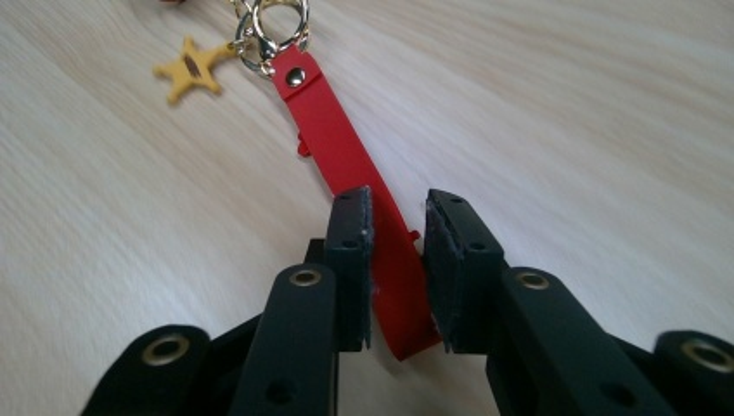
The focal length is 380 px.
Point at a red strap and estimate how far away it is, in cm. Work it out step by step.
Pixel: (347, 156)
Opposite edges: (289, 48), (428, 347)
Span in the image = √((428 - 289)² + (347 - 48)²) = 330 px
True span ≈ 9.1 cm
Distance = focal length · true span / span in the image = 380 · 9.1 / 330 = 10.5 cm
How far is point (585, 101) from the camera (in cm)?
13.1
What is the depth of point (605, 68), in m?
0.136
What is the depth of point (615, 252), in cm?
11.0
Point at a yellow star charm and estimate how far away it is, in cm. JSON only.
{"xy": [193, 66], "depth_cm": 14.3}
